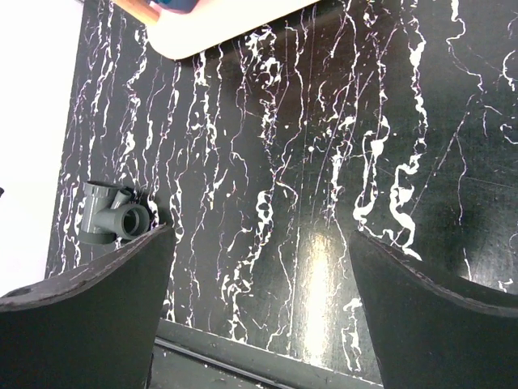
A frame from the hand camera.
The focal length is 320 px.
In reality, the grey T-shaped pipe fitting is 11 cm wide.
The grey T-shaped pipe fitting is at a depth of 50 cm.
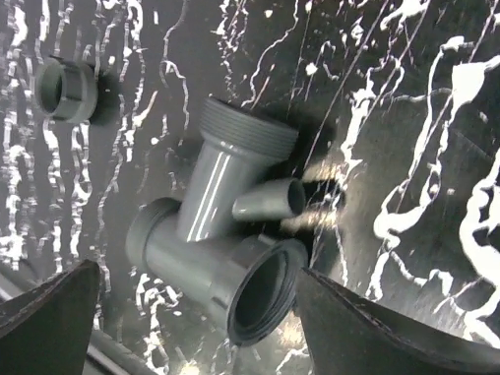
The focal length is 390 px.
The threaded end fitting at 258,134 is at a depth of 20 cm.
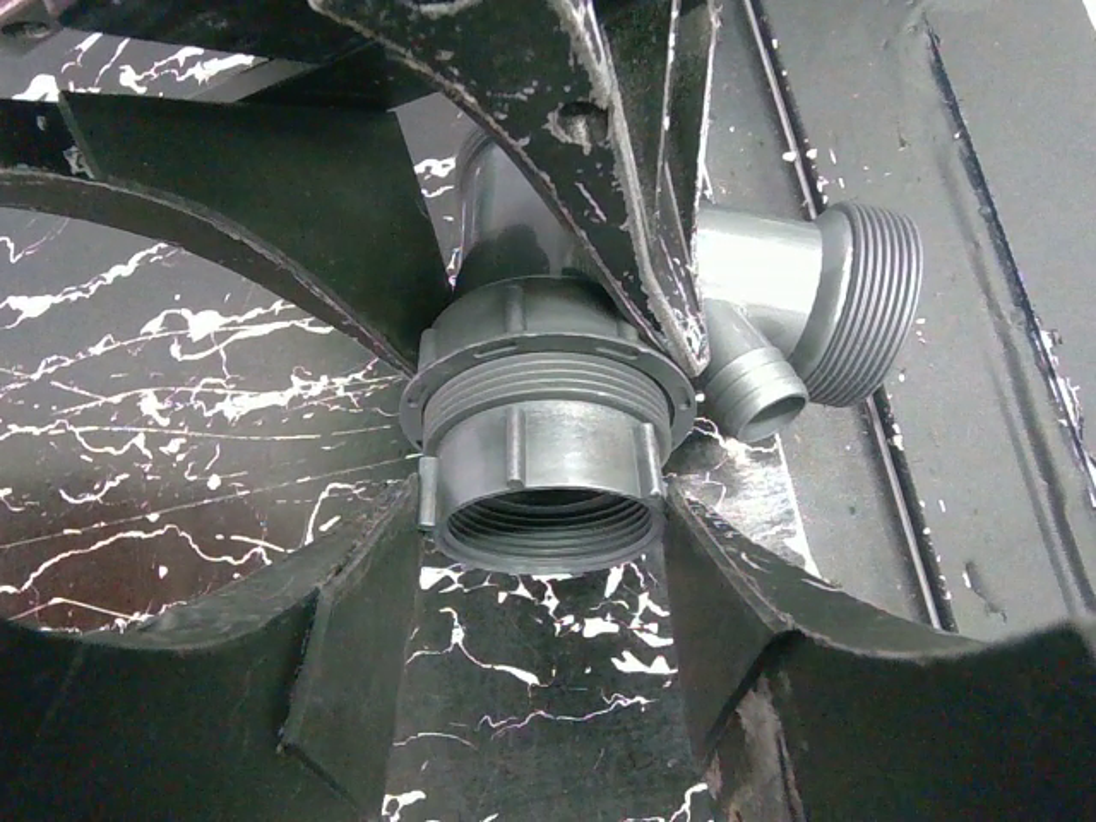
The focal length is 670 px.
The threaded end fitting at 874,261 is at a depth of 17 cm.
